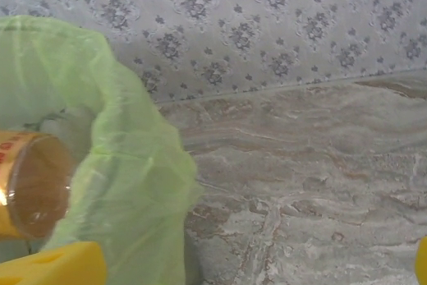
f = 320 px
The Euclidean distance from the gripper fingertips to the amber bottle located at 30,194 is 17 centimetres.
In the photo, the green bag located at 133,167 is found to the left of the gripper.
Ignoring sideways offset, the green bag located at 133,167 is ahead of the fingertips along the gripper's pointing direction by 5 centimetres.
